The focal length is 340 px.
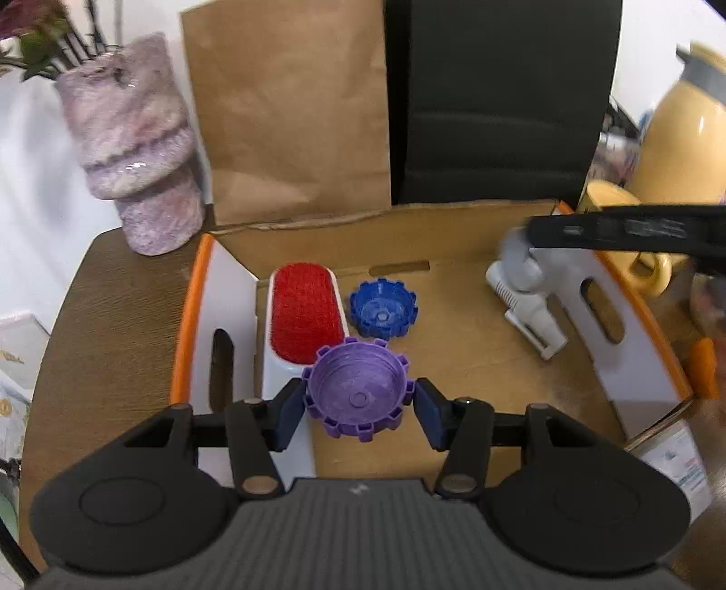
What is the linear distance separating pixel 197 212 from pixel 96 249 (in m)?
0.184

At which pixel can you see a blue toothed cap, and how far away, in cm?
(384, 309), 26.8 cm

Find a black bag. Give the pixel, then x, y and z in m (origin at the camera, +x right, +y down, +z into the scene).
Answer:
(499, 100), at (0.140, -0.204, 0.278)

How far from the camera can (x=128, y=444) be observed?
68 mm

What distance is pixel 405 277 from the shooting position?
31.5 cm

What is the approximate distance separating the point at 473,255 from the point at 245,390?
0.243m

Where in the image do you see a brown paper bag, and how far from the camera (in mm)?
(291, 114), 299 mm

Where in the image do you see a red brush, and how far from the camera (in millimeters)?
(306, 311), 231 millimeters

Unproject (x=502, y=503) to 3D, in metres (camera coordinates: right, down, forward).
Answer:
(0.026, 0.037, 0.051)

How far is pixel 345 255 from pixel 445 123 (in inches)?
6.57

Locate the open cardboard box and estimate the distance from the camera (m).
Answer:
[477,363], 0.257 m

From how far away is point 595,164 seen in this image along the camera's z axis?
0.353m

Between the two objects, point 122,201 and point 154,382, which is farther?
point 122,201

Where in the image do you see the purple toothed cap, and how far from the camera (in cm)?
[357,390], 15.0 cm

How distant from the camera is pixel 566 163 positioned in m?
0.337

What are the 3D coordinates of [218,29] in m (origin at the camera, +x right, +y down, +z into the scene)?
(-0.143, -0.272, 0.232)

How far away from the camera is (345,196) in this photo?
0.363 meters

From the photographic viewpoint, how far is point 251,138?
31.7 cm

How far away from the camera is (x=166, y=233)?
33.2 cm

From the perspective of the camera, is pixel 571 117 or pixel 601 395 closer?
pixel 601 395

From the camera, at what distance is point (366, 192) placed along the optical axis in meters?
0.363

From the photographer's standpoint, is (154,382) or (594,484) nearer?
(594,484)

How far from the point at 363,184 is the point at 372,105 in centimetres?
8.9
